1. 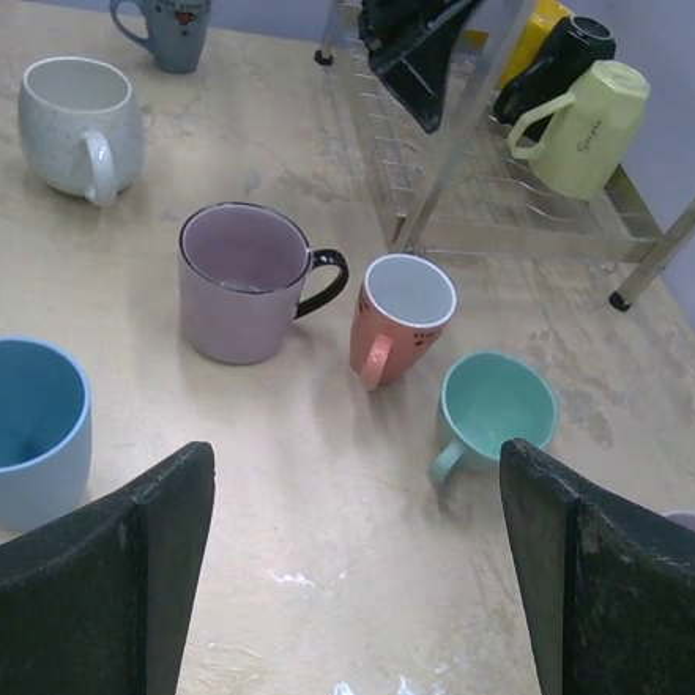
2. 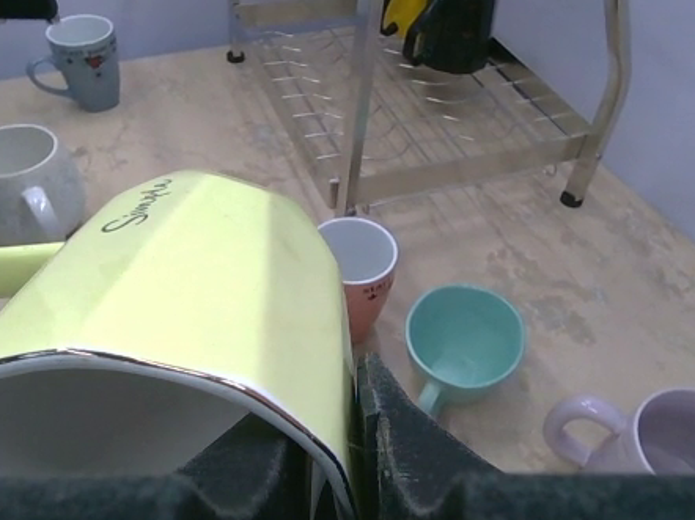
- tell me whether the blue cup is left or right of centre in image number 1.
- Left.
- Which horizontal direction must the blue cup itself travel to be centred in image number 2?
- Left.
